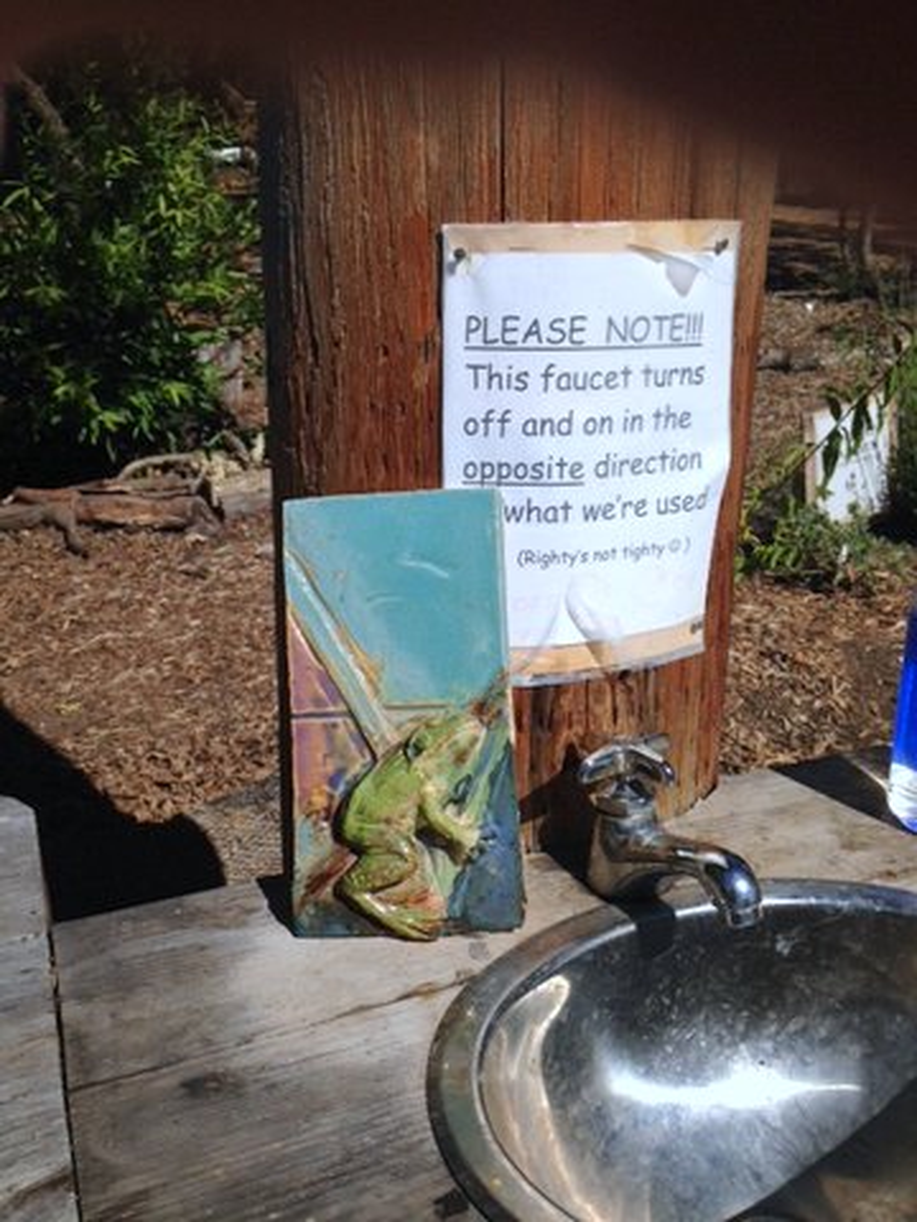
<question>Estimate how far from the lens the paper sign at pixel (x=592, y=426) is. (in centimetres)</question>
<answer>127 centimeters.</answer>
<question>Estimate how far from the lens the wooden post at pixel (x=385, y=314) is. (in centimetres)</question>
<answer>121 centimeters.</answer>
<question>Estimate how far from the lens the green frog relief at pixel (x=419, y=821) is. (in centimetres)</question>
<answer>126 centimeters.</answer>
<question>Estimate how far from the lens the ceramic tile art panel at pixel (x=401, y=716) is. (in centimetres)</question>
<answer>126 centimeters.</answer>
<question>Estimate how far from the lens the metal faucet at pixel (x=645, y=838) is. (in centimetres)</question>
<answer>128 centimeters.</answer>
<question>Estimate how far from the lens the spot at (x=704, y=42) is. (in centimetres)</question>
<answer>56 centimeters.</answer>
